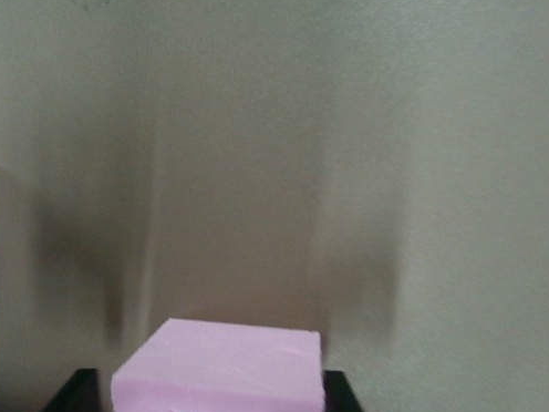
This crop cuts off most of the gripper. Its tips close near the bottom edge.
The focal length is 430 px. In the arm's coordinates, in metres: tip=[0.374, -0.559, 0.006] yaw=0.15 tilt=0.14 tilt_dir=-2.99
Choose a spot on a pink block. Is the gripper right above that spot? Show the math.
Pink block: at (219, 410)
Where the gripper would land: (210, 399)
Gap right in the picture ≈ 0.013 m
Gap up in the picture ≈ 0.018 m, after correcting for the viewing angle (in raw pixels, the point is below the landing spot)
Picture right, in the arm's axes = (cos(yaw), sin(yaw)) = (cos(0.15), sin(0.15)) = (0.989, 0.149)
Picture up, in the arm's axes = (-sin(yaw), cos(yaw)) = (-0.149, 0.989)
Move = gap right × picture right + gap up × picture up = 0.013 × (0.989, 0.149) + 0.018 × (-0.149, 0.989) = (0.010, 0.020) m
Goal = tip + move = (0.374, -0.559) + (0.010, 0.020) = (0.384, -0.539) m
Distance to move = √(0.010² + 0.020²) = 0.022 m
Lined up (within 0.02 m)? 0.022 ≥ 0.02, so no
